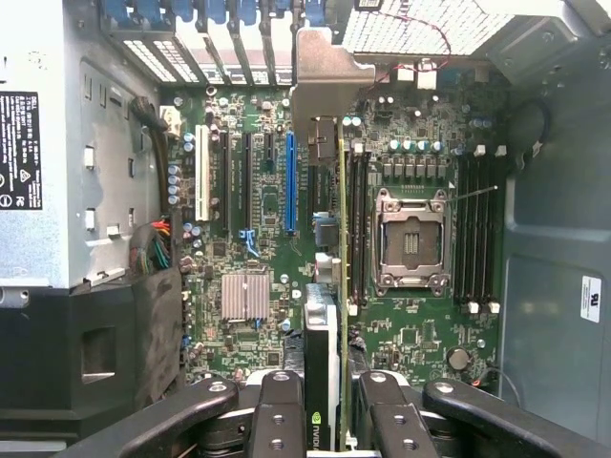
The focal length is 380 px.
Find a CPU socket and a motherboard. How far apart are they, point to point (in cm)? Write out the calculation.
CPU socket: pixel (413, 239), depth ≈ 36.0 cm
Motherboard: pixel (421, 343), depth ≈ 36.8 cm
Gap in the image plane ≈ 10.3 cm
Depth gap = 36.8 - 36.0 = 0.8 cm
Total distance = sqrt(gap in the image plane^2 + depth gap^2) = sqrt(10.3^2 + 0.8^2) = 10.3 cm
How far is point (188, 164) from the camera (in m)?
0.348
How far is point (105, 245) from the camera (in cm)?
25.2
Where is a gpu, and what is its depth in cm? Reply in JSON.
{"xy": [323, 349], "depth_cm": 12.1}
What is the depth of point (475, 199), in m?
0.358
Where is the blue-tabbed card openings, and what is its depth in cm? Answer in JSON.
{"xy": [240, 14], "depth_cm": 23.1}
